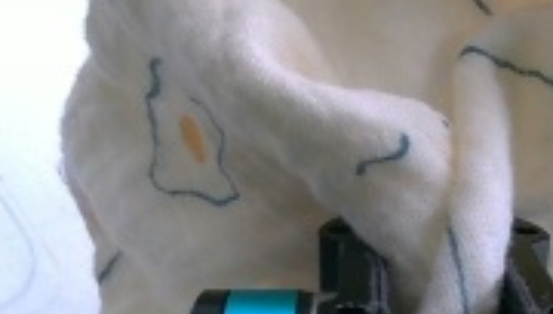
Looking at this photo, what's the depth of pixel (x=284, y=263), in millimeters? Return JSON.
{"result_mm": 116}
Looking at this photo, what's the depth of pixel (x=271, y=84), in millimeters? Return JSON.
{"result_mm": 97}
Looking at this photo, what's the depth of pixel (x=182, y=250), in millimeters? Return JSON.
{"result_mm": 125}
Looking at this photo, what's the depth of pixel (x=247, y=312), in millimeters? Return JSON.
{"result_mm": 82}
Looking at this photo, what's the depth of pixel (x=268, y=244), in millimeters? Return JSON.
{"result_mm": 116}
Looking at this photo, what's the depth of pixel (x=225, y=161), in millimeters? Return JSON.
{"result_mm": 116}
